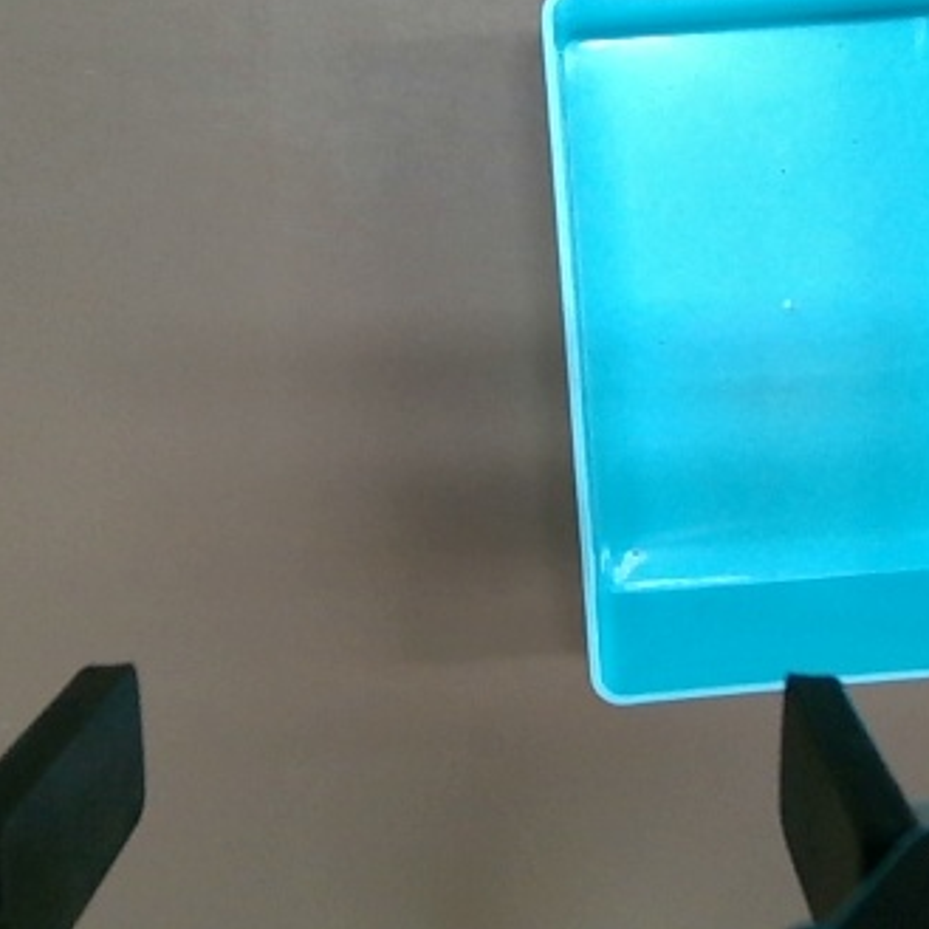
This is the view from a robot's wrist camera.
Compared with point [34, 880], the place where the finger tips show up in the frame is higher.
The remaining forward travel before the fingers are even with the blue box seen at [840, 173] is 41 centimetres.
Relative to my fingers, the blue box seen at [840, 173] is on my right.
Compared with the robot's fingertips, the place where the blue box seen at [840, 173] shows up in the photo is higher.
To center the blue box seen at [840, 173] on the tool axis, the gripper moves 17 centimetres right and 8 centimetres up.
